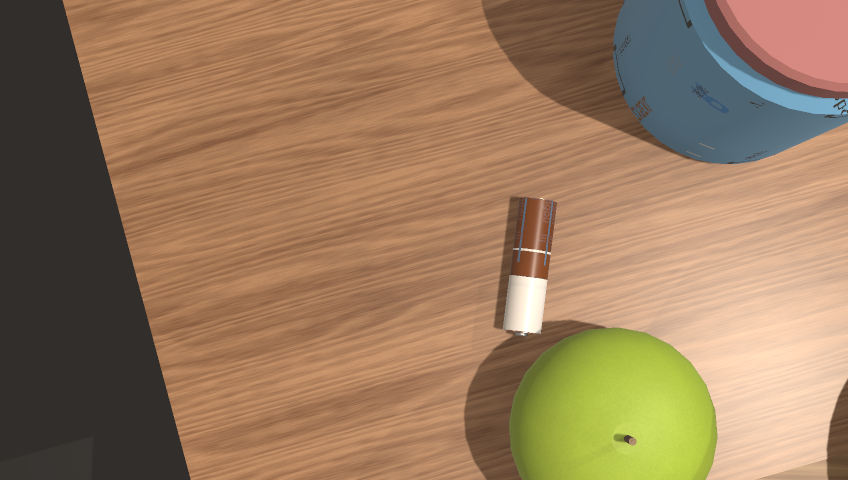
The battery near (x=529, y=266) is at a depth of 502 millimeters.
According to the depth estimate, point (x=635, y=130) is 520 millimeters from the camera.
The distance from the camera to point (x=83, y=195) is 1246 millimeters.
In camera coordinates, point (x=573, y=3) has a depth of 522 millimeters.
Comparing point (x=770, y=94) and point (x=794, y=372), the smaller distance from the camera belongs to point (x=770, y=94).
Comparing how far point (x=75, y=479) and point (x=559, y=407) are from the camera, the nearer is point (x=559, y=407).
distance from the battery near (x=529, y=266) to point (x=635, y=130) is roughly 69 millimeters
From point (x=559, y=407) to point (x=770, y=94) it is 129 millimeters.
